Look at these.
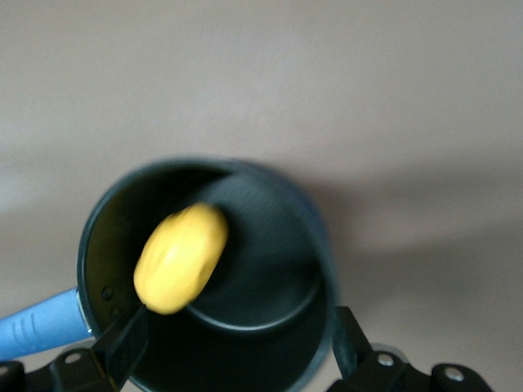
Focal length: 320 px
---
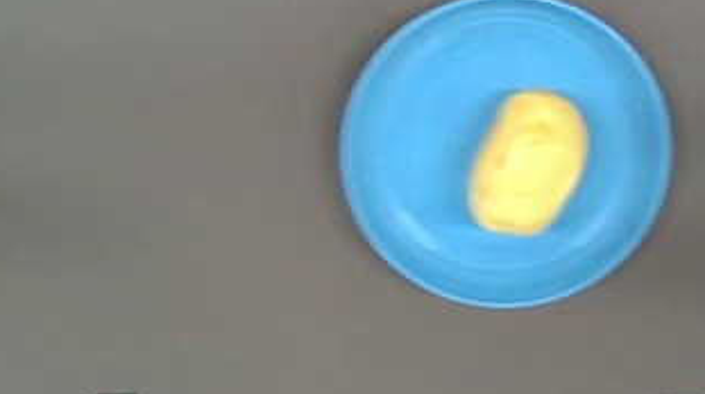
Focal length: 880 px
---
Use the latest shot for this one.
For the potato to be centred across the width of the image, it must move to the left.
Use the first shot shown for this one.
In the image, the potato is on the left.
